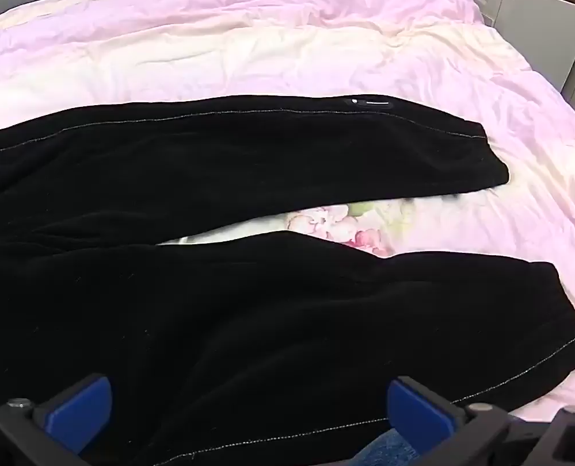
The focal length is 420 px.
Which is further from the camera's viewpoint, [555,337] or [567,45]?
[567,45]

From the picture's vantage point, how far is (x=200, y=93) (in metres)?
0.654

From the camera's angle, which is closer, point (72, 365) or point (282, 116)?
point (72, 365)

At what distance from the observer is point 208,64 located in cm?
71.0

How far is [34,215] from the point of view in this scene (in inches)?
18.52

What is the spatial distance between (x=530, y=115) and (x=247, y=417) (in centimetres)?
67.8

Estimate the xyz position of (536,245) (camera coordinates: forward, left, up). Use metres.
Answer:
(0.495, -0.322, -0.009)

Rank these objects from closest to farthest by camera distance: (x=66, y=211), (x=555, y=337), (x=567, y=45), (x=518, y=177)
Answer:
(x=555, y=337), (x=66, y=211), (x=518, y=177), (x=567, y=45)

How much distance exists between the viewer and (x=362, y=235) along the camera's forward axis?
1.578 ft

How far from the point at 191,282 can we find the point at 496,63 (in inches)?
31.34

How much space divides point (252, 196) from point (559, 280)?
14.69 inches

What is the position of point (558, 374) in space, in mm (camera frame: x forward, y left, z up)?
(362, -280, -135)

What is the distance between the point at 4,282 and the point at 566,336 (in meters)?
0.579

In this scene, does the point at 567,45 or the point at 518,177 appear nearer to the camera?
the point at 518,177

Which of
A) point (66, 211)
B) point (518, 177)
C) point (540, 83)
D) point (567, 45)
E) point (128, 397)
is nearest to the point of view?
point (128, 397)

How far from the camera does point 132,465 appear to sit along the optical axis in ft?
1.004

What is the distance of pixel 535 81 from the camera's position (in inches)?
28.50

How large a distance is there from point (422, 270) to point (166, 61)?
56.3 cm

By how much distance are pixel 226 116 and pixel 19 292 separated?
363 millimetres

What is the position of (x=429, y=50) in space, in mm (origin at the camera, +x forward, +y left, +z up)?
(793, -290, 374)

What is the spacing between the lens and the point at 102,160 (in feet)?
1.772

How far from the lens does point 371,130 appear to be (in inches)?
22.96

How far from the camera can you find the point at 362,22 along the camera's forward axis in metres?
0.882
